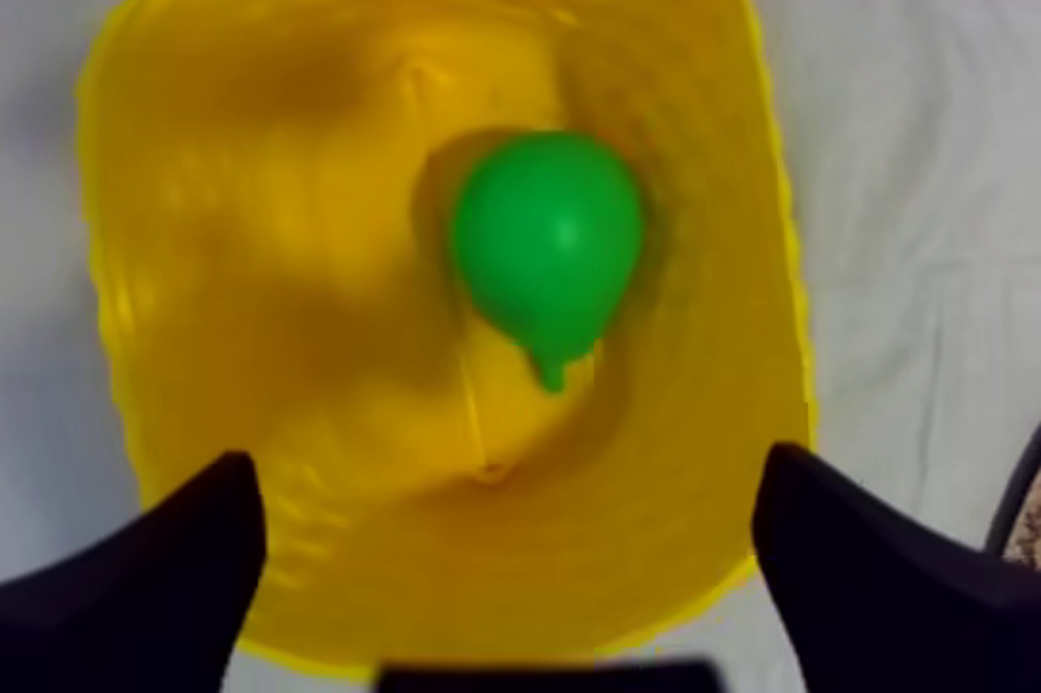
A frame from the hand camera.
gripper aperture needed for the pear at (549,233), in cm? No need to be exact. 7
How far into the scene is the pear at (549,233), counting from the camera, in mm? 232
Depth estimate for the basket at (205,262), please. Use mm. 233
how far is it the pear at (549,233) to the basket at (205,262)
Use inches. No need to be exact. 4
